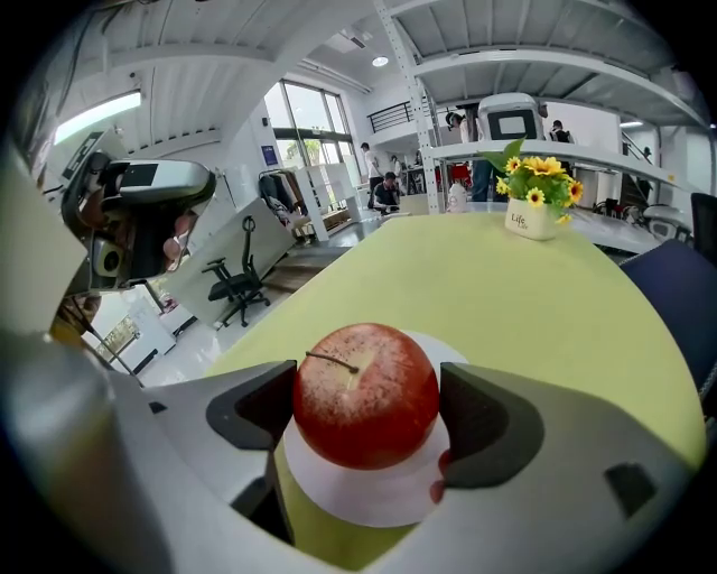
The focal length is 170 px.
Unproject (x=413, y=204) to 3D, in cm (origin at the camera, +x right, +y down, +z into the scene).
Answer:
(67.5, -104.7, 209.2)

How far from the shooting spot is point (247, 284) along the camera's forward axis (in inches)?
68.82

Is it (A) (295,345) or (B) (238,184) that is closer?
(A) (295,345)

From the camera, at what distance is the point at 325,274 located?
1.211ft

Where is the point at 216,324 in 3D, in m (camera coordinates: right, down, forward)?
(-2.018, 0.571, 1.878)

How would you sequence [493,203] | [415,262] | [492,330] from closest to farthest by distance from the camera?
[492,330]
[415,262]
[493,203]

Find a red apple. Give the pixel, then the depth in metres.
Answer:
(366, 392), 0.059 metres

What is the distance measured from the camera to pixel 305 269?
222.9cm

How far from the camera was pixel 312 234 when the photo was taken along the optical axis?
2.92 m

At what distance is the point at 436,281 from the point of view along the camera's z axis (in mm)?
241

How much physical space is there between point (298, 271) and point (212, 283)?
4.177ft

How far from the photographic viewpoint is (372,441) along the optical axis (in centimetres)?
5.1

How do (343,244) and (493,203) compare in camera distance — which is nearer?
(493,203)

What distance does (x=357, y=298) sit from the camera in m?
0.26

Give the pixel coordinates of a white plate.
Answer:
(371, 493)

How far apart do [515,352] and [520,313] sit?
0.06 m

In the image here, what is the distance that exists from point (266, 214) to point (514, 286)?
313.3cm

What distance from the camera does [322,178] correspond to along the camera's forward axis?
2.43 meters

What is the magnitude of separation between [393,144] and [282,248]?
5866mm
